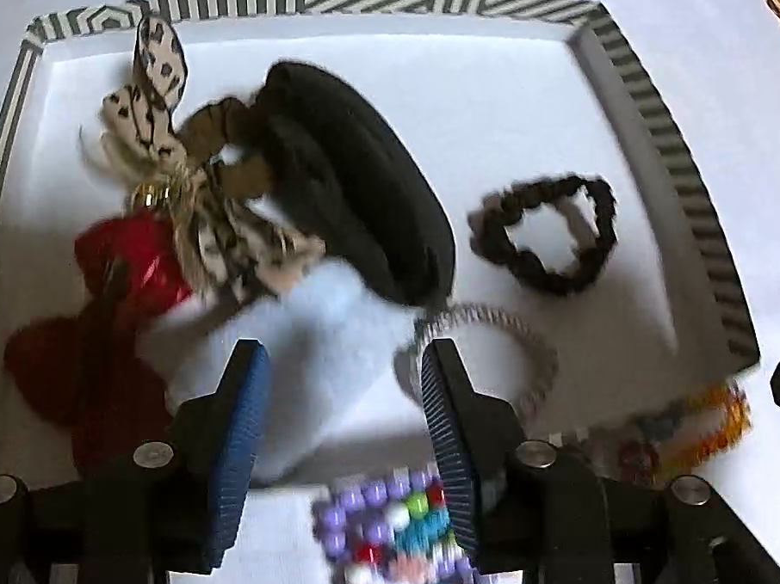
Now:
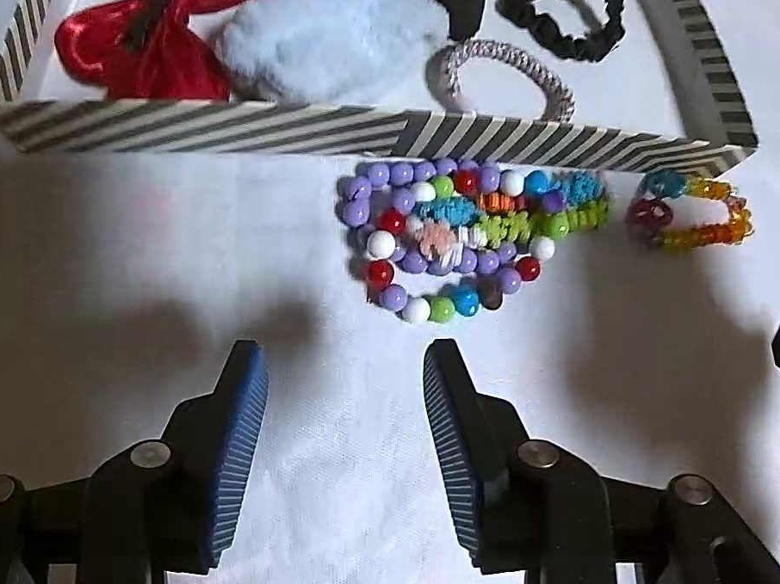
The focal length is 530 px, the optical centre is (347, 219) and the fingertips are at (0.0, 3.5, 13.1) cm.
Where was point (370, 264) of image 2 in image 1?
out of view
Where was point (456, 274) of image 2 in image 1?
[434, 577]
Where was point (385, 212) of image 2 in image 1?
[360, 546]
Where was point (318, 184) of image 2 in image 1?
[293, 512]
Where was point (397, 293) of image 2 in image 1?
out of view
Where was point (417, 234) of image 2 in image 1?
[392, 569]
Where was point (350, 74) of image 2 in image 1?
[309, 421]
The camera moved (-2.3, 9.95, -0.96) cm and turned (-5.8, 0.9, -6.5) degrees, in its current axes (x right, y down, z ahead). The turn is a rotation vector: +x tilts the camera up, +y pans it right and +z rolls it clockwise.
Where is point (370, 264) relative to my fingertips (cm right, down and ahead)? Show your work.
Match in image 1: out of view, so can't triangulate
Estimated depth ≈ 17.7 cm
Right of the camera = (x - centre x) × depth / focal length = (370 - 347) × 17.7 / 530 = 0.8 cm
Down from the camera = (y - centre y) × depth / focal length = (264 - 219) × 17.7 / 530 = 1.5 cm
Offset = (right, down, depth) - fingertips = (0.8, 1.5, 17.7) - (0.0, 3.5, 13.1) = (0.8, -2.0, 4.6) cm
Between the fingers? no
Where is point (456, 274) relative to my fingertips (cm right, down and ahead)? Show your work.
Match in image 1: (434, 577)
Lens distortion: too large to triangulate
Estimated depth ≈ 18.6 cm
Right of the camera = (x - centre x) × depth / focal length = (456 - 347) × 18.6 / 530 = 3.8 cm
Down from the camera = (y - centre y) × depth / focal length = (274 - 219) × 18.6 / 530 = 1.9 cm
Offset = (right, down, depth) - fingertips = (3.8, 1.9, 18.6) - (0.0, 3.5, 13.1) = (3.8, -1.6, 5.5) cm
Between the fingers? no
